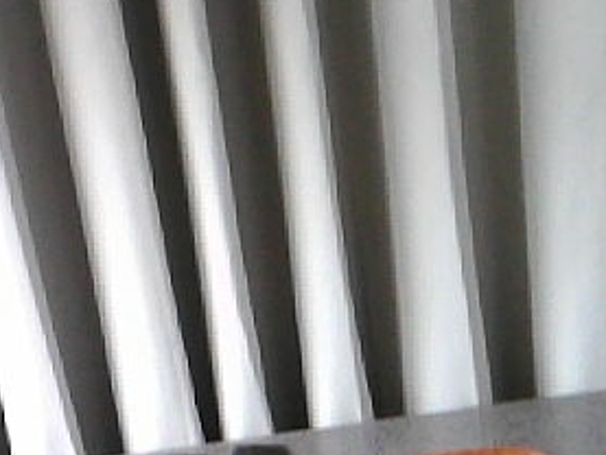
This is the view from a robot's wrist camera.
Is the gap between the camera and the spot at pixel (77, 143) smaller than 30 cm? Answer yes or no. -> No
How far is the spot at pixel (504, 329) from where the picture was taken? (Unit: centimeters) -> Roughly 87.6 cm
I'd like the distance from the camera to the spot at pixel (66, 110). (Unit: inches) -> Roughly 30.6 in
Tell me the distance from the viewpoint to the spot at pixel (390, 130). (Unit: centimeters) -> Roughly 79.5 cm
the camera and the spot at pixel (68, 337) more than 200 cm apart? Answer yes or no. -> No
